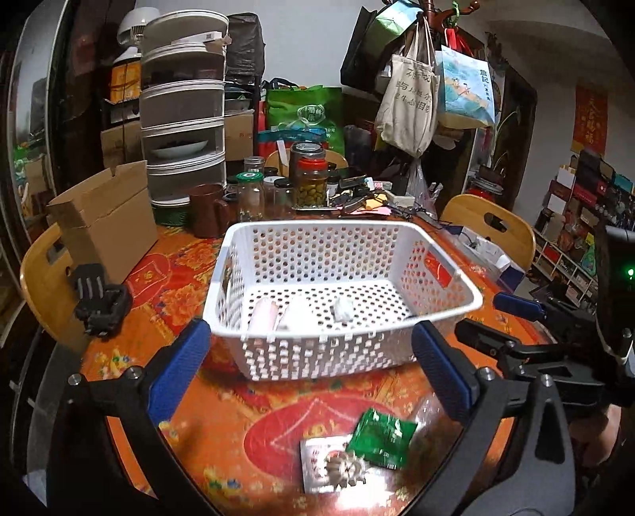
(1) whats closer to the camera the cardboard box at (106, 218) or the surface at (267, 398)
Answer in JSON.
Solution: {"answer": "surface at (267, 398)"}
(2) Measured from the camera, is the brown mug at (208, 210) farther than the white perforated basket at (472, 296)? Answer in JSON.
Solution: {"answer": true}
(3) What's the extra depth of the pink roll at (261, 315) beyond the green packet at (380, 439)? Give it in centimetres. Answer in JSON.
Solution: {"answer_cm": 12.7}
(4) Which one is less deep in the scene, the surface at (165, 272) or the white folded pack at (298, 315)? Answer in JSON.
Solution: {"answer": "white folded pack at (298, 315)"}
(5) What distance separates the pink roll at (261, 315) from the small white wad at (343, 310)? Give it in centimetres. Answer in JSON.
Solution: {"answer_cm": 11.8}
(6) The surface at (425, 386) vs the surface at (496, 324), which is nearer the lens? Answer in JSON.
Solution: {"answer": "surface at (425, 386)"}
(7) Work out how far the small white wad at (343, 310) is from the camera's viewpoint. Give it in centimetres. Answer in JSON.
Solution: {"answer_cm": 34.8}
(8) How much greater is the camera distance to the surface at (397, 414) than to the surface at (331, 457)? Give it in centimetres. Answer in JSON.
Solution: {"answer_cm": 5.1}
